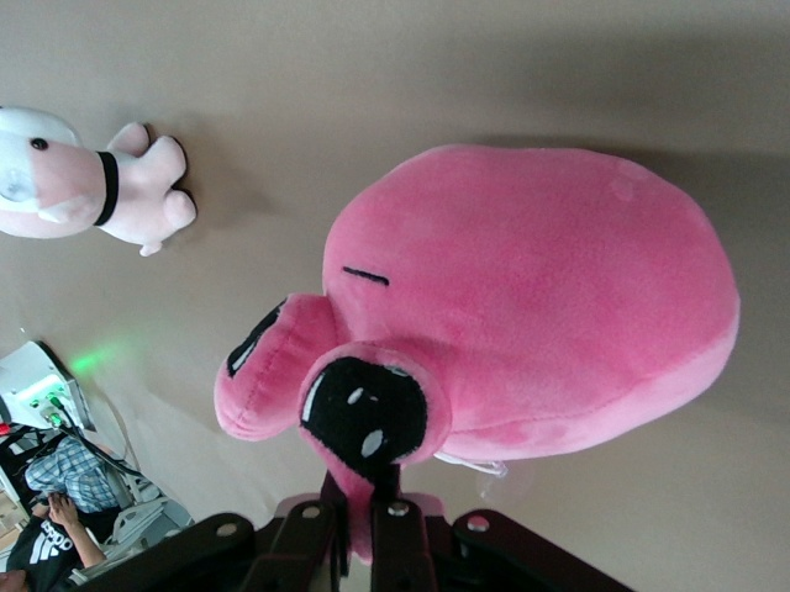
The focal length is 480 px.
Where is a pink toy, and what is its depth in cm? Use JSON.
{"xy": [543, 310], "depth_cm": 16.5}
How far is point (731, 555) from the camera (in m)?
0.337
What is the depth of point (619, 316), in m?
0.164
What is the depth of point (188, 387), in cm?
72.5
